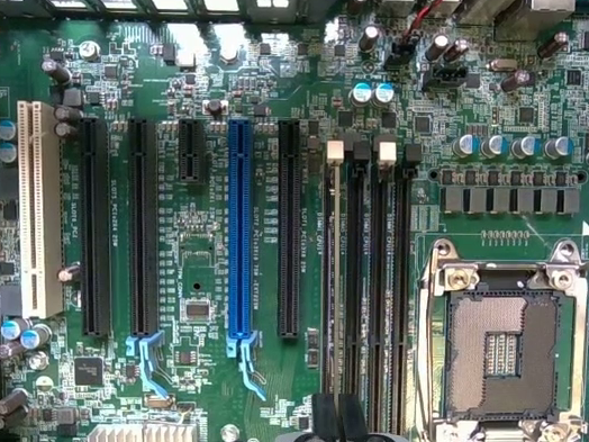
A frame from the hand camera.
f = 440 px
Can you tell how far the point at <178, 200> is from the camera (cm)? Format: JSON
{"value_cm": 19.1}
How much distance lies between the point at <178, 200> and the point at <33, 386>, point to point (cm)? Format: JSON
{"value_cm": 10.4}
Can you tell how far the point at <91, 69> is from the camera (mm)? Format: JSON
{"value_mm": 190}
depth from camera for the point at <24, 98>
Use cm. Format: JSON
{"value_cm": 18.9}
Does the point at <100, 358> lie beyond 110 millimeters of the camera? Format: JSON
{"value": true}
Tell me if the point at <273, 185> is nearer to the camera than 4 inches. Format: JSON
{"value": false}
